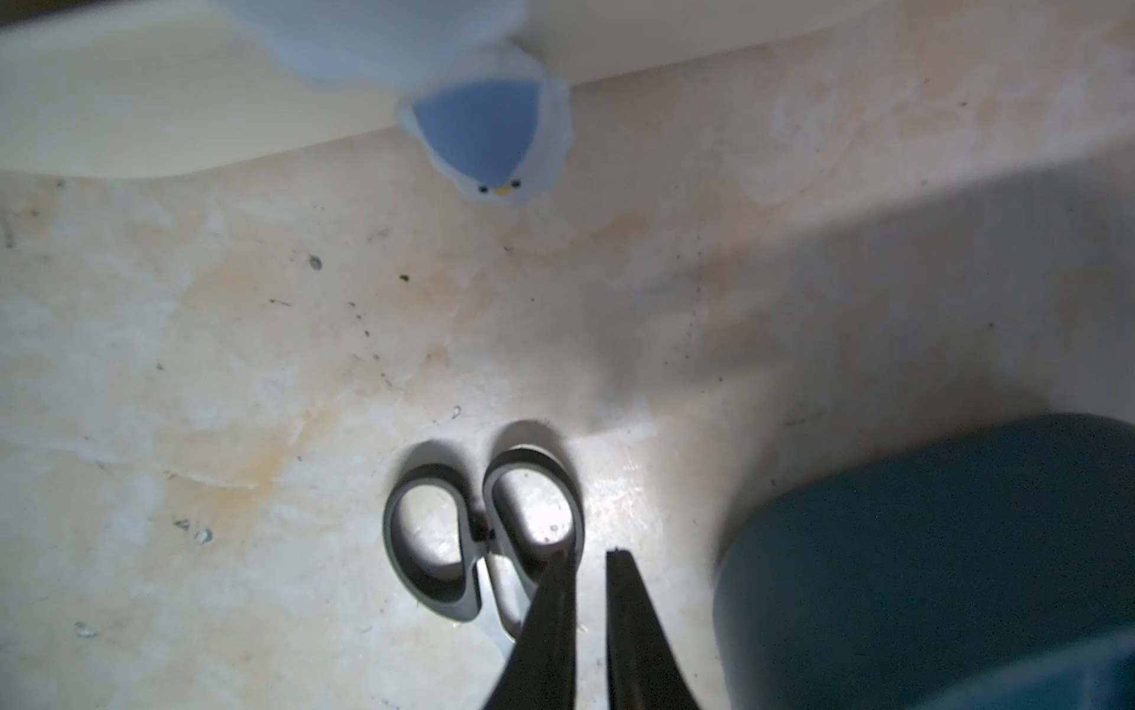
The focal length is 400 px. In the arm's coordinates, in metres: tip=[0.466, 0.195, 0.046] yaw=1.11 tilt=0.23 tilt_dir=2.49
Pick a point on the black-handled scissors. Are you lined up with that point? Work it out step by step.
Black-handled scissors: pixel (494, 533)
Spot straight below the gripper: (578, 502)
Offset right in the picture ≈ -0.026 m
Offset up in the picture ≈ -0.012 m
Picture right, in the arm's axes = (cos(yaw), sin(yaw)) = (cos(1.11), sin(1.11)) = (0.445, 0.896)
Picture up, in the arm's axes = (-sin(yaw), cos(yaw)) = (-0.896, 0.445)
Move = offset right * picture right + offset up * picture up = -0.026 * (0.445, 0.896) + (-0.012) * (-0.896, 0.445) = (-0.001, -0.029) m
Goal = tip + move = (0.466, 0.195) + (-0.001, -0.029) = (0.465, 0.166) m
Distance to move = sqrt((-0.001)^2 + (-0.029)^2) = 0.029 m
Lined up (within 0.02 m)? 0.029 >= 0.02, so no
